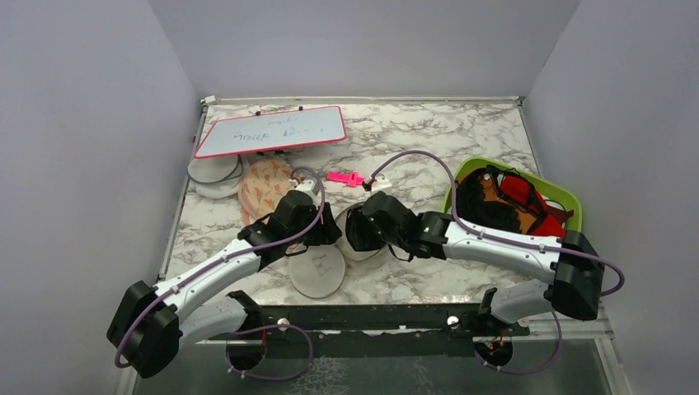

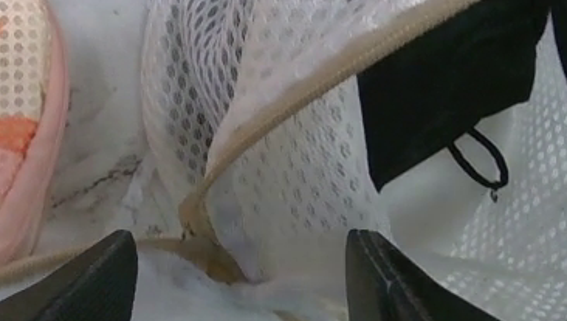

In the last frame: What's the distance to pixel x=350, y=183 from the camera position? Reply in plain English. Pixel x=350, y=183 has a depth from the camera of 14.6 centimeters.
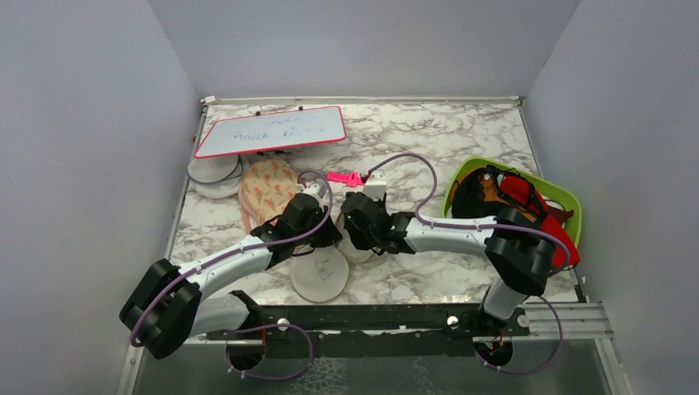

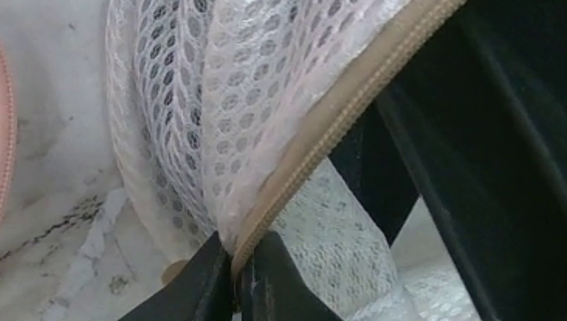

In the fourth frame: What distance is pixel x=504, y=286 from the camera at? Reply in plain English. Pixel x=504, y=286 sits 11.2 centimeters from the camera.
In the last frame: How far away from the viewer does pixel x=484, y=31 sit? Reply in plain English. The image puts pixel x=484, y=31 at a depth of 10.3 centimeters.
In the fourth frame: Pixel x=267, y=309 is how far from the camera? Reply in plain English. The image puts pixel x=267, y=309 at a depth of 9.7 centimeters.
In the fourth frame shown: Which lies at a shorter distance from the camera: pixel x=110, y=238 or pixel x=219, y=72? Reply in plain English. Between pixel x=219, y=72 and pixel x=110, y=238, the nearer to the camera turns out to be pixel x=219, y=72.
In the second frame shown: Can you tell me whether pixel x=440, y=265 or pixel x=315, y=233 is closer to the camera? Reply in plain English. Between pixel x=315, y=233 and pixel x=440, y=265, the nearer to the camera turns out to be pixel x=315, y=233.
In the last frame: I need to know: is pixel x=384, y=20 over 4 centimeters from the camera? Yes.
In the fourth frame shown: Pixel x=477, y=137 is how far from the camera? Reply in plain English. The depth of pixel x=477, y=137 is 11.4 centimeters.
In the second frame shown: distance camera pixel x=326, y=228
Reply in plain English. Pixel x=326, y=228 lies at roughly 14.9 centimeters from the camera.
